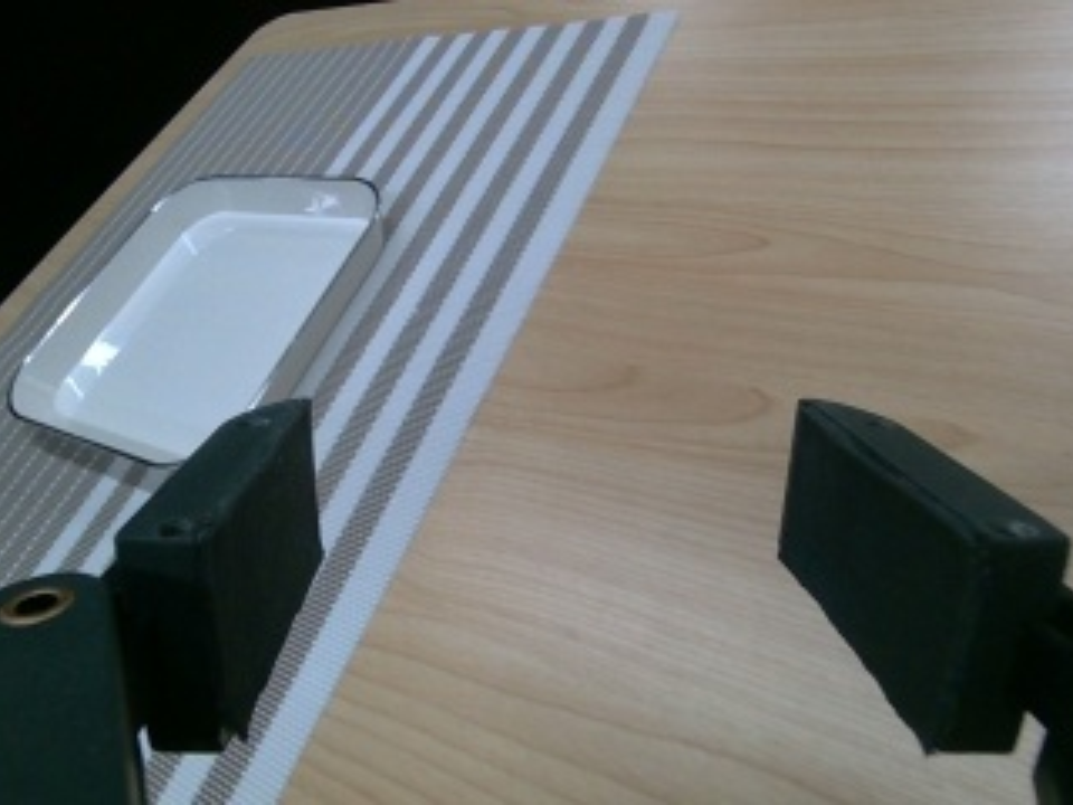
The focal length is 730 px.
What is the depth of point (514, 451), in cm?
23.2
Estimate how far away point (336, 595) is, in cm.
22.6
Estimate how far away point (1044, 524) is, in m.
0.068
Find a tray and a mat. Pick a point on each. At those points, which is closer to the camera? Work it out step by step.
Tray: pixel (199, 313), depth ≈ 34.2 cm
Mat: pixel (35, 504), depth ≈ 30.9 cm
Compare the depths: 30.9 < 34.2
Answer: mat
